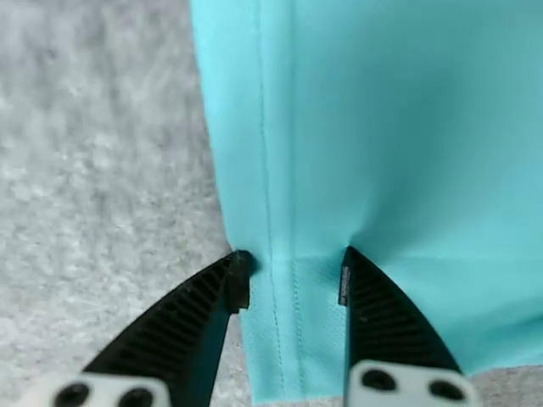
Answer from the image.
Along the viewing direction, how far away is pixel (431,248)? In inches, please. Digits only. 4.7
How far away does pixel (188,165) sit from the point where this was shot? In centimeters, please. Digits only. 10.1
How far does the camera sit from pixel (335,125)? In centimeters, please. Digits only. 9.5
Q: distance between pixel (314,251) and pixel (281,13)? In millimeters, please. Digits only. 67
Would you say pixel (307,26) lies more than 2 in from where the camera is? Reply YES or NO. YES
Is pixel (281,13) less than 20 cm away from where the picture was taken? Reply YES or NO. YES
